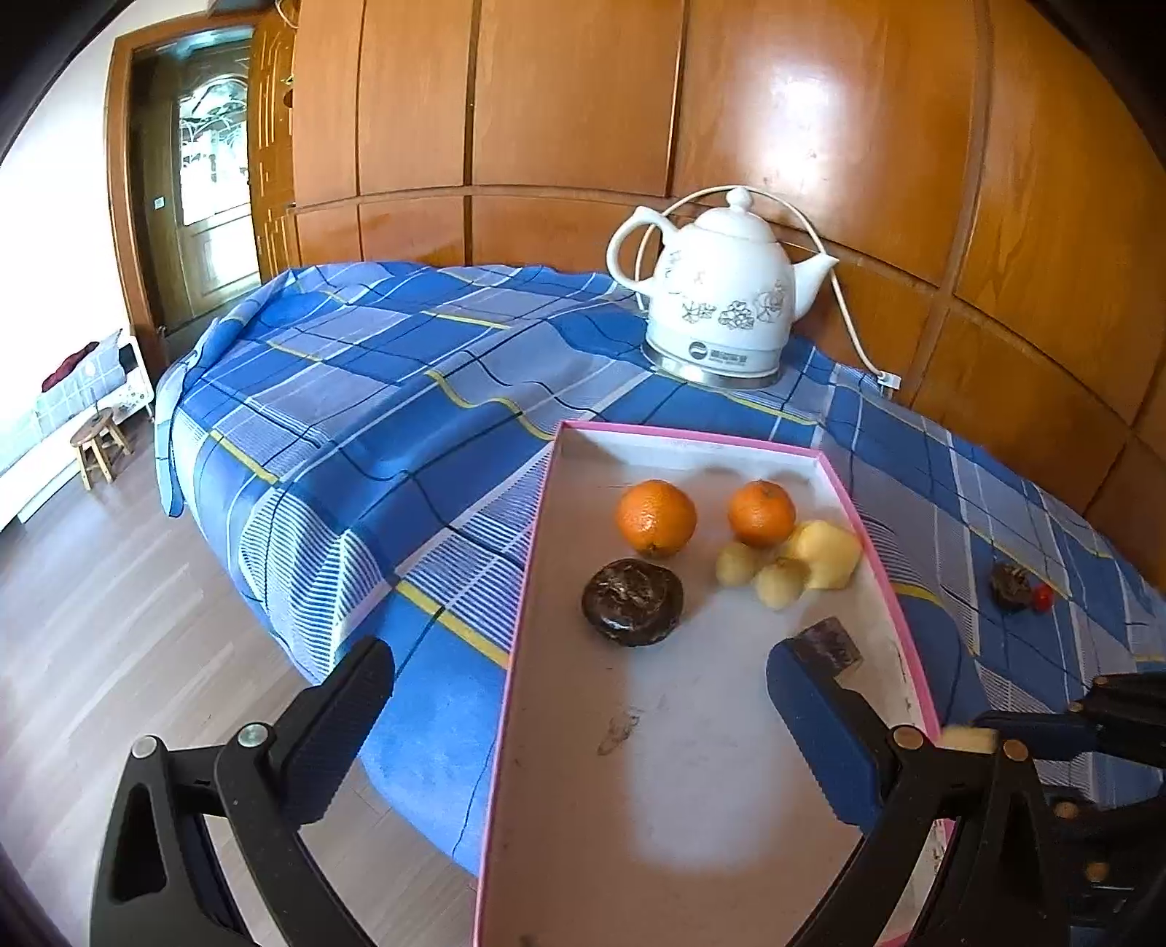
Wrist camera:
<question>Would you say the white electric kettle is closer to the viewer than the pink-rimmed tray near (657, 807), or farther from the viewer?
Options: farther | closer</question>
<answer>farther</answer>
<question>Tell me if the dark round fruit near (633, 599) is up or down from the pink-rimmed tray near (657, 807) in this photo.
Options: down | up</question>
<answer>up</answer>
<question>Quick check: is the dark round fruit near (633, 599) narrow enough for fingers that open to 9cm?
Options: Yes | No</question>
<answer>Yes</answer>
